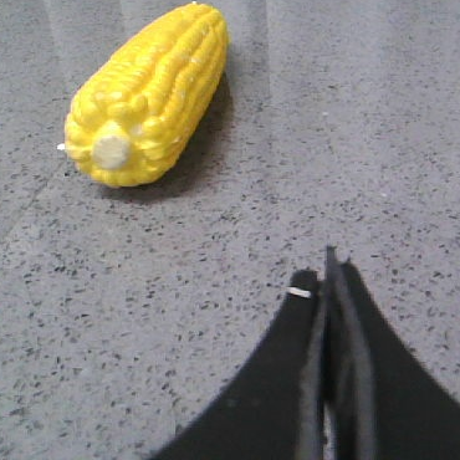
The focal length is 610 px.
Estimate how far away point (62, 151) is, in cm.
29.6
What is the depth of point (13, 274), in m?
0.221
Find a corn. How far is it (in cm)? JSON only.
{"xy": [134, 117], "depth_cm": 24.0}
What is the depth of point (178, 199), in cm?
26.1
